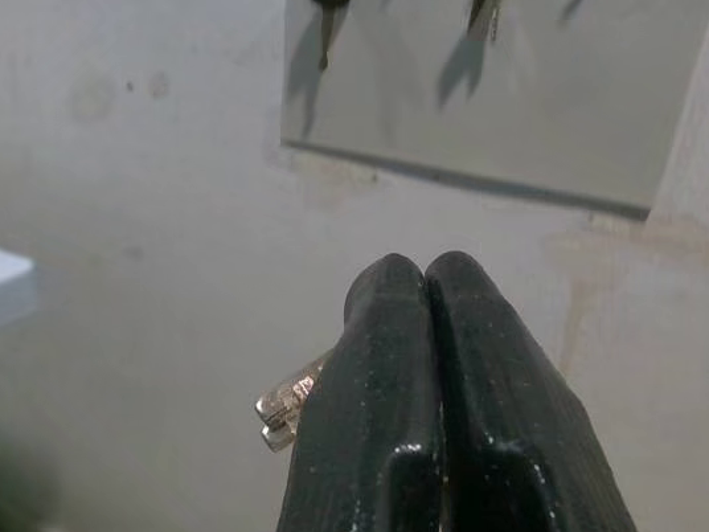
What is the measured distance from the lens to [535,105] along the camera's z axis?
13.64 inches

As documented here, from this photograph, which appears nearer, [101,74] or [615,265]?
[615,265]

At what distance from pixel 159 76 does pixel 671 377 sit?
0.491 meters

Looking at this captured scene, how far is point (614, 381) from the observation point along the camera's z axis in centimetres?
38.7

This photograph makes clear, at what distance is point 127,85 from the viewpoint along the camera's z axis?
517 mm

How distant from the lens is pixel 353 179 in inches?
17.01

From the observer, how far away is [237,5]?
1.414ft

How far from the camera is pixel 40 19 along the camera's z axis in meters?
0.544

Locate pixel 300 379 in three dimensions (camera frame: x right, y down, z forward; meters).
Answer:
(-0.010, 0.021, 0.101)

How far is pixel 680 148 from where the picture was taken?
1.047 feet

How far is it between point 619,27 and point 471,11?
0.303ft

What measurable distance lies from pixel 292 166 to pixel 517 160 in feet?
0.620

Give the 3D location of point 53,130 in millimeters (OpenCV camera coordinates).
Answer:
(-325, -147, 587)

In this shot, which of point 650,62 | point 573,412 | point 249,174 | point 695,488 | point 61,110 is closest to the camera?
point 573,412

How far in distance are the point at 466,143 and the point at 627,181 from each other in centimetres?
11.0

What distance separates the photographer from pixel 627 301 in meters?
0.364

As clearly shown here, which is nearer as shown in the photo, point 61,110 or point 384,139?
point 384,139
